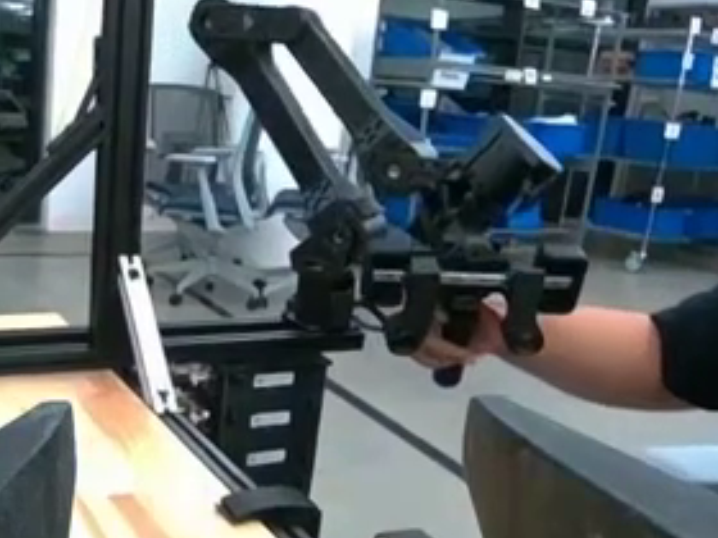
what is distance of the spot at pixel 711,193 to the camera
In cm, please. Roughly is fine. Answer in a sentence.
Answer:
From the viewpoint of this photo, the spot at pixel 711,193 is 580 cm away.
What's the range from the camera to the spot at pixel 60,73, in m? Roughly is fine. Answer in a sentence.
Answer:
The estimated depth of the spot at pixel 60,73 from the camera is 4.42 m.
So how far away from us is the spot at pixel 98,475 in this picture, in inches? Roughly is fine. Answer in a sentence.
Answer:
The z-distance from the camera to the spot at pixel 98,475 is 21 in.
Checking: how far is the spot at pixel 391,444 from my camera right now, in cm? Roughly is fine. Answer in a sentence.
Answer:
The distance between the lens and the spot at pixel 391,444 is 278 cm.
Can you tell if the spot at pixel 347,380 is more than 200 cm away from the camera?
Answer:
yes
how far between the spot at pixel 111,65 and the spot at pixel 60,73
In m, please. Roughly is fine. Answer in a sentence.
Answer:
The spot at pixel 111,65 and the spot at pixel 60,73 sit about 4.11 m from each other.
